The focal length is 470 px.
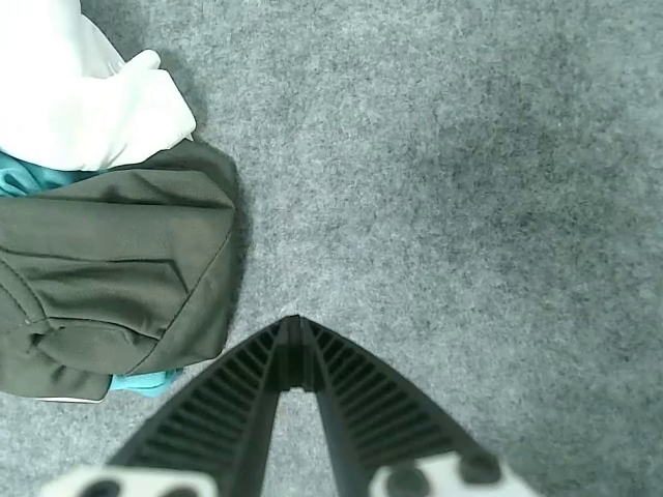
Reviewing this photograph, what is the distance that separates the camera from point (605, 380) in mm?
221

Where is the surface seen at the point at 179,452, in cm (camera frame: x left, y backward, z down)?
(2.7, -8.3, 3.6)

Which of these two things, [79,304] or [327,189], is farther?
[327,189]

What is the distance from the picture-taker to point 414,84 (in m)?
0.226

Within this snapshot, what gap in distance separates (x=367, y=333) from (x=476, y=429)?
69 mm

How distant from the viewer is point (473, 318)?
0.742 ft

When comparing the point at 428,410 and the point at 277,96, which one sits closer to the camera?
the point at 428,410

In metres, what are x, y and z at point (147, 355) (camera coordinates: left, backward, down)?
(0.083, -0.212, 0.048)

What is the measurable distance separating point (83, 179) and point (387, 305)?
0.501 feet

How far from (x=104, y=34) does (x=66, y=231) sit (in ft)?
0.376

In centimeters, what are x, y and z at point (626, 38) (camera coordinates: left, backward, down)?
(-13.5, -21.3, -9.6)

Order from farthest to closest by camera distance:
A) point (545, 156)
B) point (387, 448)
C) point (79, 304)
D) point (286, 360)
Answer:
1. point (545, 156)
2. point (79, 304)
3. point (286, 360)
4. point (387, 448)

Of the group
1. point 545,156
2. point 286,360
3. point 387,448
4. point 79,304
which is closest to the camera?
point 387,448

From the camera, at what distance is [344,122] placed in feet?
0.754

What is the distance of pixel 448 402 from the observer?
0.747ft

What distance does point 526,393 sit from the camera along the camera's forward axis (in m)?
0.224

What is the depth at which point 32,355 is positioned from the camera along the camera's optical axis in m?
0.208

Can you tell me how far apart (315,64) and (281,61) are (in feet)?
0.056

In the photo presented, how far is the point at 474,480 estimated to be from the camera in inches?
2.87

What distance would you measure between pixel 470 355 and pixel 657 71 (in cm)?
15.6

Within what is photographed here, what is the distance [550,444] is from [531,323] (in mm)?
58

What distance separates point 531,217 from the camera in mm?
222

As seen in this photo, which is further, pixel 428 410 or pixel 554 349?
pixel 554 349
